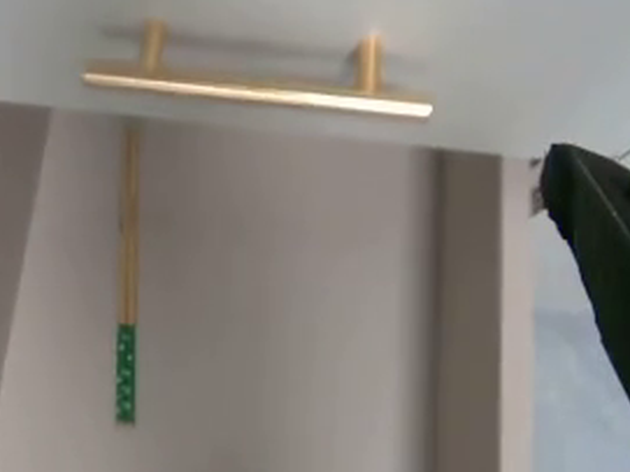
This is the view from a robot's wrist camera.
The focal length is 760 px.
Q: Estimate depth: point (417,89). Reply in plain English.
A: The depth is 13.1 in.
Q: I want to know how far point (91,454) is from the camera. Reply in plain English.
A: It's roughly 21.3 in from the lens.
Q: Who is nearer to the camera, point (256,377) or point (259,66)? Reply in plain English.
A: Point (259,66) is closer to the camera.
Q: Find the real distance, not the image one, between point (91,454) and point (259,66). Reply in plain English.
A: It comes to 13.6 in.
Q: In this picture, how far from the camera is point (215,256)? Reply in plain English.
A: It's roughly 22.3 in from the lens.
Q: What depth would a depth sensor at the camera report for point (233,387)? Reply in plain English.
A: Its depth is about 21.9 in.
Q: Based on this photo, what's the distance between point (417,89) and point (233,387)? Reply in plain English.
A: Just about 11.8 in.
